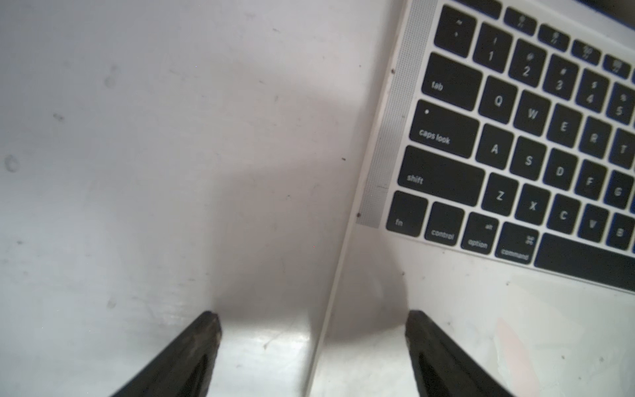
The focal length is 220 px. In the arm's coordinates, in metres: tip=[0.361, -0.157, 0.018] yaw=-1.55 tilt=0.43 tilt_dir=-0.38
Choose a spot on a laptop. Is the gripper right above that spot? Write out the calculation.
Laptop: at (490, 233)
Spot straight below the gripper: (312, 312)
Error right in the picture ≈ 0.086 m
Error up in the picture ≈ 0.031 m
Picture right, in the arm's axes = (cos(yaw), sin(yaw)) = (cos(-1.55), sin(-1.55)) = (0.021, -1.000)
Picture up, in the arm's axes = (-sin(yaw), cos(yaw)) = (1.000, 0.021)
Move = error right × picture right + error up × picture up = 0.086 × (0.021, -1.000) + 0.031 × (1.000, 0.021) = (0.033, -0.085) m
Target = tip + move = (0.361, -0.157) + (0.033, -0.085) = (0.394, -0.242) m
Length of the move = √(0.033² + (-0.085)²) = 0.091 m
Lined up (within 0.02 m)? 0.091 ≥ 0.02, so no
